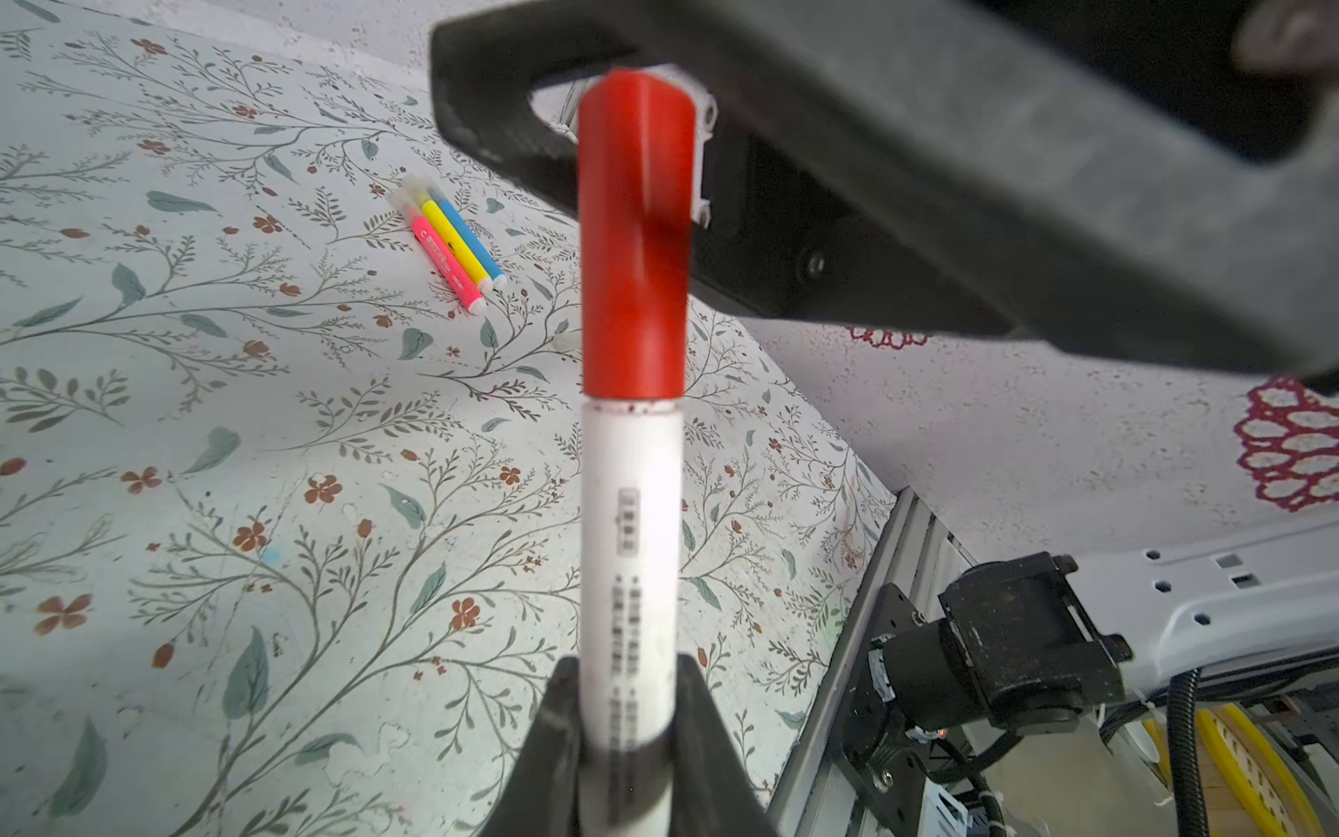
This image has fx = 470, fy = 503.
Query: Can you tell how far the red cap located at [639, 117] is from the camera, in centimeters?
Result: The red cap located at [639, 117] sits about 6.0cm away.
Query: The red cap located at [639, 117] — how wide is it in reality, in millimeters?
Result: About 15mm.
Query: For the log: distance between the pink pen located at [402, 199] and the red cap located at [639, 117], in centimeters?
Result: I get 42.3cm.
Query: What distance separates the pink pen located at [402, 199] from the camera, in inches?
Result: The depth is 16.0in.
